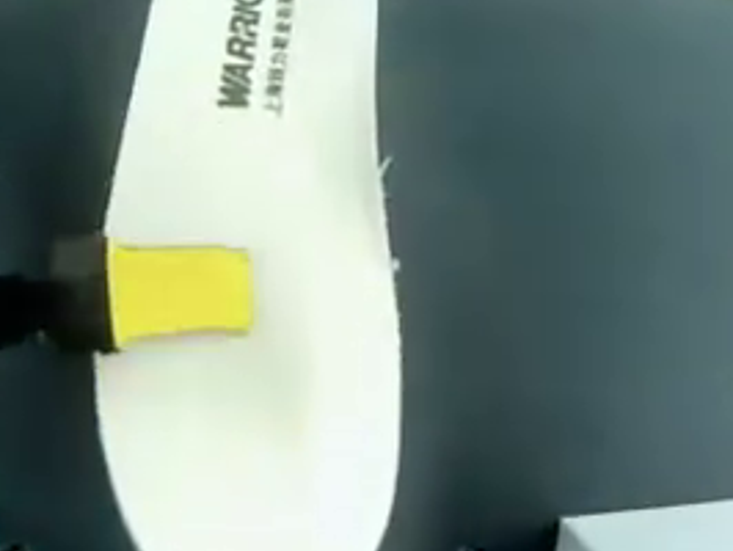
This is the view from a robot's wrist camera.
Of the spot at 161,458 and the spot at 315,17, which one is farther from the camera?
a: the spot at 315,17 b: the spot at 161,458
Answer: a
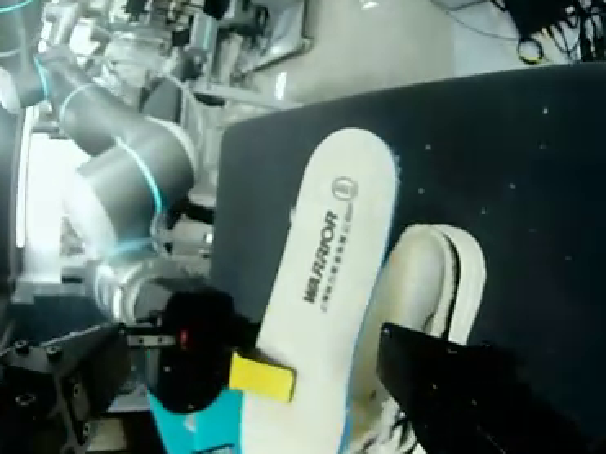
Of the insole at 324,301 and the shoe at 430,283, which one is farther from the camera?
a: the shoe b: the insole
Answer: a
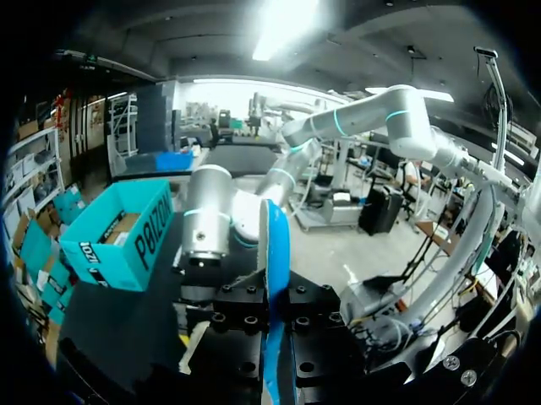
Of the spot at 188,270 and the blue insole at 275,252, which one is farther from the camera?
a: the spot at 188,270 b: the blue insole at 275,252
Answer: a
